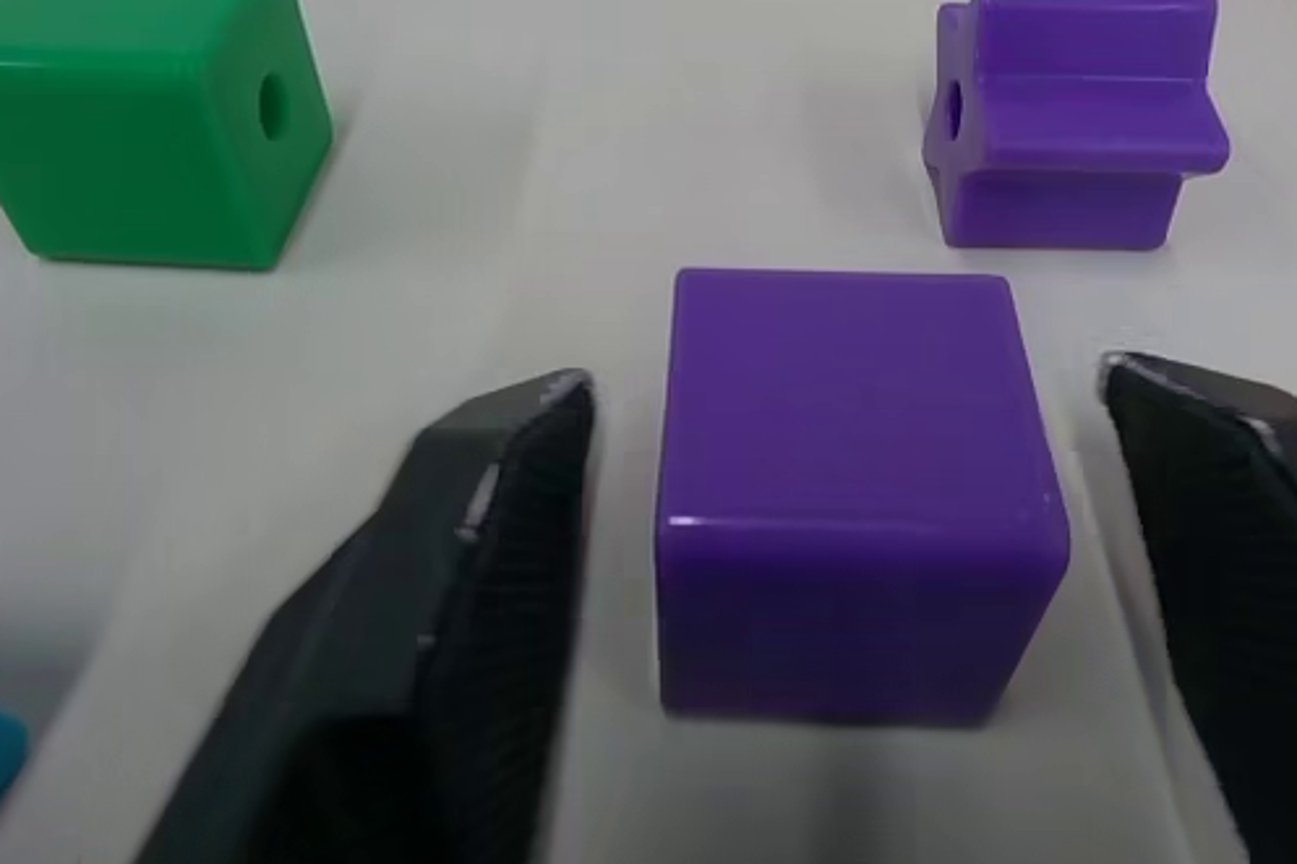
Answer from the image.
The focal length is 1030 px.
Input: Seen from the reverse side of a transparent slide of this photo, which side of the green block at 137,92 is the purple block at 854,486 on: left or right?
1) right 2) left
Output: 2
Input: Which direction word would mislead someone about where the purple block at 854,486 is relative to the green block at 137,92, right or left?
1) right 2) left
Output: 2
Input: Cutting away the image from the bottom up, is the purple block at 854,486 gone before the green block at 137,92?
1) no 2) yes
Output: 2
